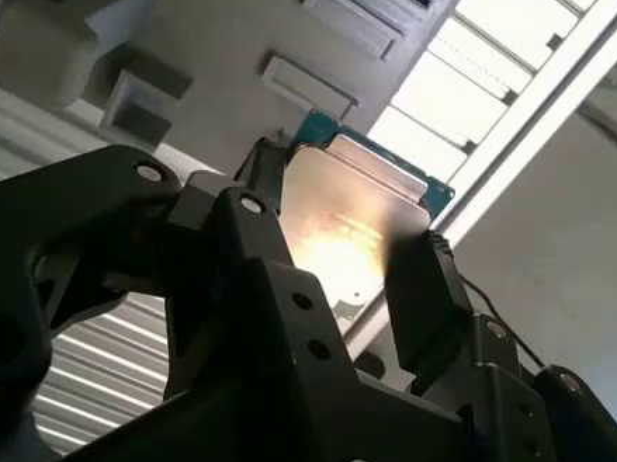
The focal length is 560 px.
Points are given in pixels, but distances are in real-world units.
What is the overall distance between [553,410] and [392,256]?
0.199ft

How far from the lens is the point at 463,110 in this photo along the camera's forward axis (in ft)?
1.137

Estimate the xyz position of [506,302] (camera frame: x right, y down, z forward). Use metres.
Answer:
(0.536, 0.193, 1.479)

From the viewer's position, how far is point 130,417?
499 mm

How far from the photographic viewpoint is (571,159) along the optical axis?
49.15 inches

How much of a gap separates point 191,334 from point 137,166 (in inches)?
1.35

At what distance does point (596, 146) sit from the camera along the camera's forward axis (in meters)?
1.232

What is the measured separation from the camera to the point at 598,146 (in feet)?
4.041

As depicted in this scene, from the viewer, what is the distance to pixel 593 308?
58.38 inches

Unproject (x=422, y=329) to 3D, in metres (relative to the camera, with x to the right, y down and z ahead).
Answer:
(0.027, 0.023, 0.130)

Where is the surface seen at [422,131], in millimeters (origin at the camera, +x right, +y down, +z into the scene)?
(73, -64, 354)

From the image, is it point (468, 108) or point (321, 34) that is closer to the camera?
point (321, 34)

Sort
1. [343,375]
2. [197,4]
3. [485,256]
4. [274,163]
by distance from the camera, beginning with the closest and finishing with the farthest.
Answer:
1. [343,375]
2. [274,163]
3. [197,4]
4. [485,256]

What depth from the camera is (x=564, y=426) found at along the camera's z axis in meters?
0.101

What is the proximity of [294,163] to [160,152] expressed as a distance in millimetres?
248

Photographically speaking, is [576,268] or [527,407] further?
[576,268]

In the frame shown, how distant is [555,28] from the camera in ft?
1.047

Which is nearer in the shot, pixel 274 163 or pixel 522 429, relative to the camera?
pixel 522 429

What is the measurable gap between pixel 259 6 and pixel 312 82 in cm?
5.1

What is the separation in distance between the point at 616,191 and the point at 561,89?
1.115 metres

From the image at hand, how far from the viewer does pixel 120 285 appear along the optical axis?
0.100 metres

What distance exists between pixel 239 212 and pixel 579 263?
1488 mm

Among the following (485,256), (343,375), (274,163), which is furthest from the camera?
(485,256)
